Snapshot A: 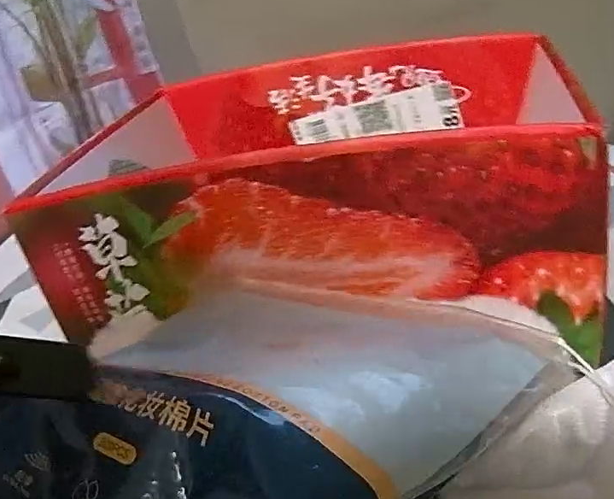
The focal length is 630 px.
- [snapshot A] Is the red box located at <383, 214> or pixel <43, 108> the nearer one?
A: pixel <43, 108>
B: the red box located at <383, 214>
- B
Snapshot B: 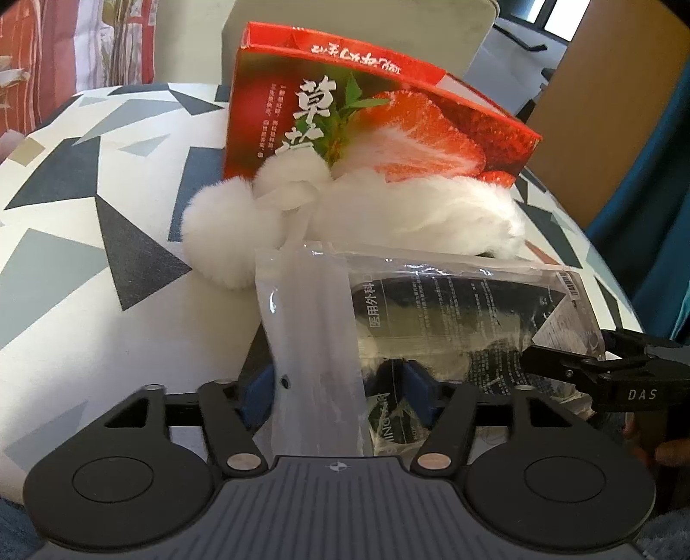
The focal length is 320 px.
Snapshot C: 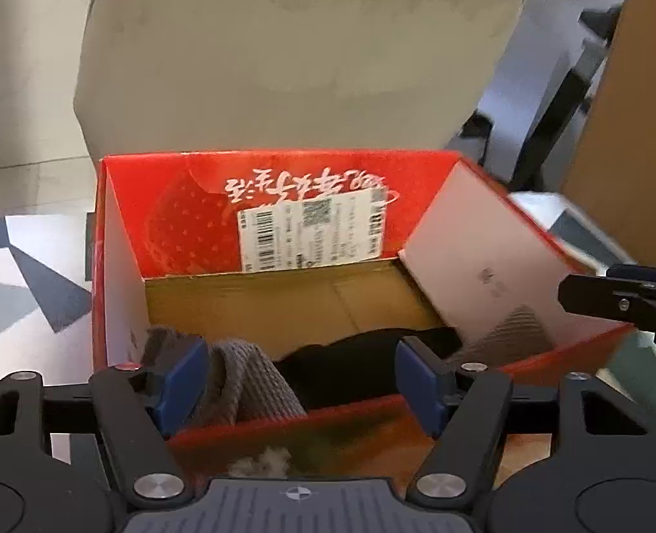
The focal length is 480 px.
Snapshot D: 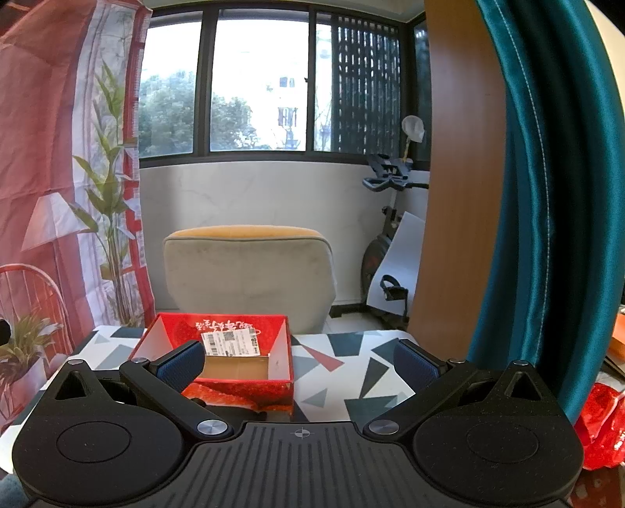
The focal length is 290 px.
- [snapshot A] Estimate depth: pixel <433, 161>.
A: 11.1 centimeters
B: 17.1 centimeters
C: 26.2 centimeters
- C
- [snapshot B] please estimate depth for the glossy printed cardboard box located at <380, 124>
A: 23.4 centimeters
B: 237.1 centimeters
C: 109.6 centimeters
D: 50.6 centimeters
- A
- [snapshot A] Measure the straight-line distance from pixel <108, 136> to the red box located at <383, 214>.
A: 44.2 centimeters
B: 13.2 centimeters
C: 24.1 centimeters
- C
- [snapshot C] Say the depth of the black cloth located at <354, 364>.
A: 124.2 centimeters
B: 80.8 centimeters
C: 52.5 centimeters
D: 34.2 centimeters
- D
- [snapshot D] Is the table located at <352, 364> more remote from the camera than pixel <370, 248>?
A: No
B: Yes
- A
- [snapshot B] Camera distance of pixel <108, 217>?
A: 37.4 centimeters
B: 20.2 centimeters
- B
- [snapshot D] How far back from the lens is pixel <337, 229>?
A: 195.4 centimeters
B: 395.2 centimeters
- A
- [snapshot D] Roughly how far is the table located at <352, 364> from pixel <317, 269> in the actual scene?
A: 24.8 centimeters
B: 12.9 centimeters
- A
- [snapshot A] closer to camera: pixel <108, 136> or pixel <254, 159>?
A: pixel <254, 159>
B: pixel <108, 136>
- A
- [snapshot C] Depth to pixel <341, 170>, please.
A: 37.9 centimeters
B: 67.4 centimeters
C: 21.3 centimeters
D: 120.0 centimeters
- A
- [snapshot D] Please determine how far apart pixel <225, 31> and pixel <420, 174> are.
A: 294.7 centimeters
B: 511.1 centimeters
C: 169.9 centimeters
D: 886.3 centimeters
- C
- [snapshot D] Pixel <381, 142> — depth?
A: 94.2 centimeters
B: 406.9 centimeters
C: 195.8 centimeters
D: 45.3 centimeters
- C
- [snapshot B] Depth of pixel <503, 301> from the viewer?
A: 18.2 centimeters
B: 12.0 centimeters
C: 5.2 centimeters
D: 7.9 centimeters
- A
